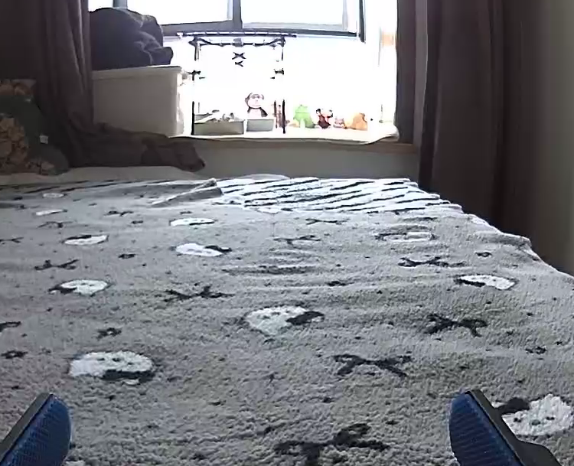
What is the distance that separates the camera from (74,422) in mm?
357

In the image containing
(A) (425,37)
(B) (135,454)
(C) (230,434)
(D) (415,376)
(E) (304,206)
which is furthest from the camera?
(A) (425,37)

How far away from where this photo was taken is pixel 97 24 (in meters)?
1.777

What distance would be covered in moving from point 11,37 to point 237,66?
42.43 inches

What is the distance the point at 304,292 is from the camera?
641 mm

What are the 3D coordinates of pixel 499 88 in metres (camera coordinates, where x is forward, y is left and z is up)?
(1.740, -0.876, 0.603)

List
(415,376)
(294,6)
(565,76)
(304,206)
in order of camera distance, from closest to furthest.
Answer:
(415,376) → (304,206) → (565,76) → (294,6)

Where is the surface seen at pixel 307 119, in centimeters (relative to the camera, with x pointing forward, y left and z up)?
(260.0, -11.8, 63.6)

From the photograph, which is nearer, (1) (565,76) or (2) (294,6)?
(1) (565,76)

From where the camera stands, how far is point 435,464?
0.311 m

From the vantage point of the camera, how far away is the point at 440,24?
1.737 metres

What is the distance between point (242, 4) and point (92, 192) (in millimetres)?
1614

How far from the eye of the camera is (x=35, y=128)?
171.8 cm

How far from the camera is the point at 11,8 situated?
160.5 centimetres

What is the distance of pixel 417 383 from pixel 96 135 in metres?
1.752

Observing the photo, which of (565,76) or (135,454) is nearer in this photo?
(135,454)

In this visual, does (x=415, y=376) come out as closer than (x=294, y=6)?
Yes

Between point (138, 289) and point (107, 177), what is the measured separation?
1.165m

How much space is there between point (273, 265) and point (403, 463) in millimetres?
461

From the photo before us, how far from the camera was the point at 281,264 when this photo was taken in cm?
75.9

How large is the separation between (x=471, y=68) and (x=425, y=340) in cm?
155.1

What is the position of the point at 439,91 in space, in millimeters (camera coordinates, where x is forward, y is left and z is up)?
(1781, -619, 576)

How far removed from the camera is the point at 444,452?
32.5 centimetres
